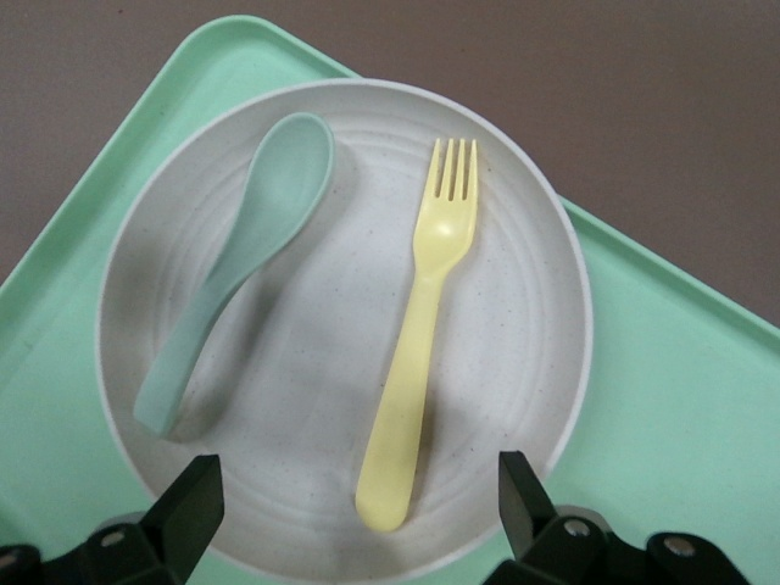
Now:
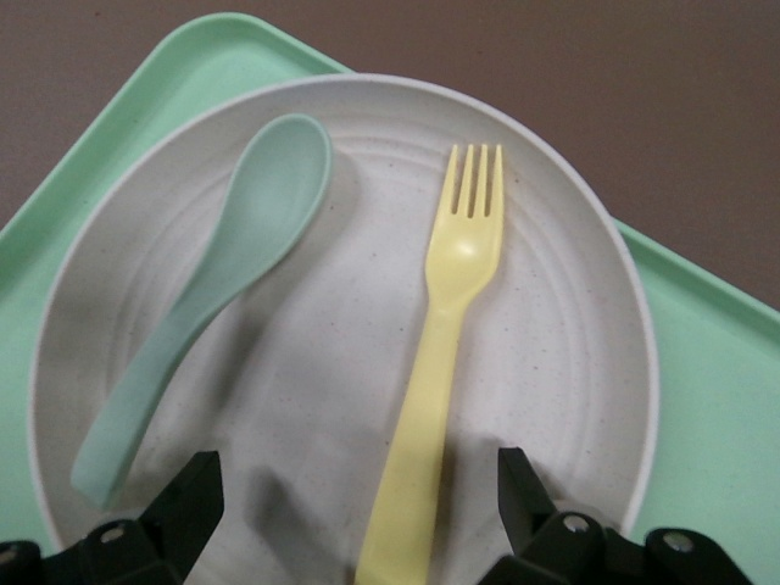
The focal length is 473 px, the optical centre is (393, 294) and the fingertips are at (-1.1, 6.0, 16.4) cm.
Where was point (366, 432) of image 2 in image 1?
[365, 376]
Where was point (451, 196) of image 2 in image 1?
[435, 182]
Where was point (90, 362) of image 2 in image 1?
[139, 322]
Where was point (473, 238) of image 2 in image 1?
[452, 218]
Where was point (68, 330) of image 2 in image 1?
[121, 297]
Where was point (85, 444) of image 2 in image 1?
[143, 386]
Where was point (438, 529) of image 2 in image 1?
[421, 450]
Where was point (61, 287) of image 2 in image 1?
[114, 261]
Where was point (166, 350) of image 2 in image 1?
[203, 312]
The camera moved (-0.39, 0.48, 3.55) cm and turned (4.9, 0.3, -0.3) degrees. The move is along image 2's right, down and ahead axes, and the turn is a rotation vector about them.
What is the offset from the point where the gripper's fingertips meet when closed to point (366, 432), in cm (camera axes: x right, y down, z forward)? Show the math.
Match in image 1: (365, 376)
Lens distortion: small
Without the rotation = (365, 376) rotated by (-4.9, -0.3, 0.3) degrees = (361, 418)
Parallax in y = 418 - 432 = -14 px
Pixels from centre = 418 - 294 = 124 px
Depth = (focal length × move down - pixels from centre × move ahead) / parallax = (473 × 0.48 - 124 × 3.55) / (-14) = (227.04 - 440.2) / (-14) = -213.16 / (-14) = 15.2 cm
Right of the camera = (x - centre x) × depth / focal length = (366 - 393) × 15.2 / 473 = -0.9 cm
Down from the camera = (y - centre y) × depth / focal length = (432 - 294) × 15.2 / 473 = 4.4 cm
Offset = (right, down, depth) - fingertips = (-0.9, 4.4, 15.2) - (-1.1, 6.0, 16.4) = (0.2, -1.6, -1.2) cm
Between the fingers? maybe
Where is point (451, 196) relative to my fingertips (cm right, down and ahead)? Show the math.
Match in image 1: (435, 182)
Lens distortion: small
Without the rotation = (435, 182) rotated by (-4.9, -0.3, 0.3) degrees = (432, 224)
Parallax in y = 224 - 196 = 28 px
Pixels from centre = 224 - 294 = -70 px
Depth = (focal length × move down - pixels from centre × move ahead) / parallax = (473 × 0.48 - (-70) × 3.55) / 28 = (227.04 - (-248.5)) / 28 = 475.54 / 28 = 17.0 cm
Right of the camera = (x - centre x) × depth / focal length = (451 - 393) × 17.0 / 473 = 2.1 cm
Down from the camera = (y - centre y) × depth / focal length = (196 - 294) × 17.0 / 473 = -3.5 cm
Offset = (right, down, depth) - fingertips = (2.1, -3.5, 17.0) - (-1.1, 6.0, 16.4) = (3.2, -9.5, 0.6) cm
Between the fingers? no
